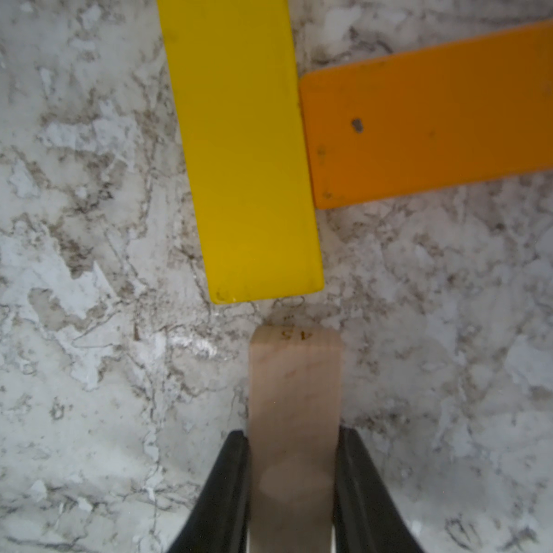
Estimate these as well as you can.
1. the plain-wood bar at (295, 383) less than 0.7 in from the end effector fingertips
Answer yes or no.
no
